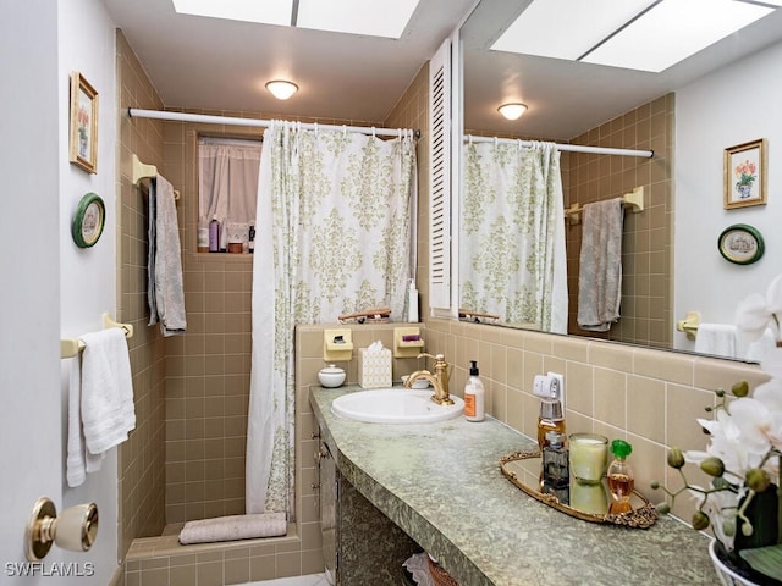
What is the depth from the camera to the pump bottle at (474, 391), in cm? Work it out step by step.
Edge pixels: (474, 360), (474, 422)
Real span parallel to the image plane: about 21.2 cm
Apparent span = 422 - 360 = 62 px
Focal length: about 490 px
Depth = focal length * real span / apparent span = 490 * 21.2 / 62 = 167.5 cm
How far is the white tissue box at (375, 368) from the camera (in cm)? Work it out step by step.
Edge pixels: (366, 348), (366, 389)
Real span parallel to the image plane: about 18.9 cm
Apparent span = 389 - 348 = 41 px
Depth = focal length * real span / apparent span = 490 * 18.9 / 41 = 225.9 cm
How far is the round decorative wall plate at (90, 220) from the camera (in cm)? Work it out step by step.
Edge pixels: (96, 194), (80, 248)
Real span parallel to the image plane: about 19.6 cm
Apparent span = sqrt((96 - 80)^2 + (248 - 194)^2) = 56 px
Depth = focal length * real span / apparent span = 490 * 19.6 / 56 = 171.5 cm
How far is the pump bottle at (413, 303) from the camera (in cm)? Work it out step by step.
Edge pixels: (412, 278), (412, 322)
Real span parallel to the image plane: about 22.3 cm
Apparent span = 322 - 278 = 44 px
Depth = focal length * real span / apparent span = 490 * 22.3 / 44 = 248.3 cm
